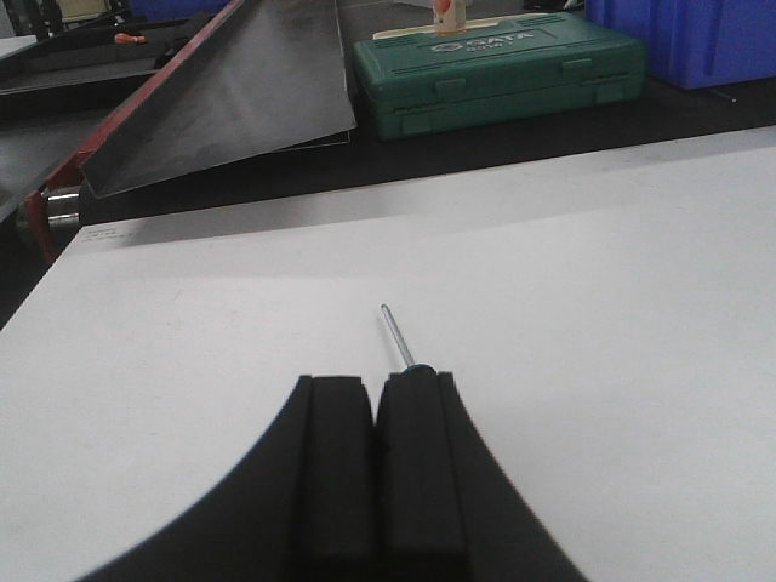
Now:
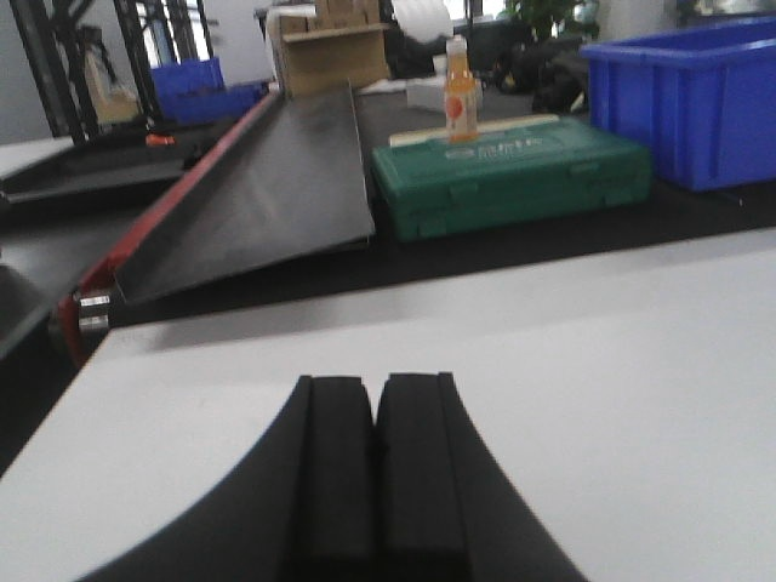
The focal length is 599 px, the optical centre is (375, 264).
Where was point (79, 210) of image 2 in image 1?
[45, 109]
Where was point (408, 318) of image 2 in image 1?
[389, 216]
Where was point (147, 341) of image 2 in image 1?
[119, 237]
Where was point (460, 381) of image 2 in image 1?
[440, 276]
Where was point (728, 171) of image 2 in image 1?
[723, 69]
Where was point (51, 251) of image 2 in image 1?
[18, 151]
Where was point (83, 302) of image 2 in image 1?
[51, 198]
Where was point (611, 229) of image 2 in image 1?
[600, 128]
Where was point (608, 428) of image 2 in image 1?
[586, 319]
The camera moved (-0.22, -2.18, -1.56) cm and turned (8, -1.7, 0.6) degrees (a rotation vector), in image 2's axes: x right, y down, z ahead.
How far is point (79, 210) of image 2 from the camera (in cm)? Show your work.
Match in image 1: (45, 109)
Lens distortion: small
Corrected for the turn = (45, 109) rotated by (-8, 1.7, -0.6) degrees = (75, 201)
Parallax in y = 201 - 210 = -9 px, too small to triangulate
Depth: about 161.0 cm
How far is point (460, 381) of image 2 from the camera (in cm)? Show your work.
Match in image 1: (440, 276)
Lens distortion: small
Corrected for the turn = (440, 276) rotated by (-8, 1.7, -0.6) degrees = (460, 360)
Parallax in y = 360 - 381 = -21 px
Pixels from centre = 360 - 264 = 96 px
Depth = (focal length * move down - pixels from centre * move ahead) / parallax = (599 * (-2.18) - 96 * (-1.56)) / (-21) = (-1305.82 - (-149.76)) / (-21) = -1156.06 / (-21) = 55.1 cm
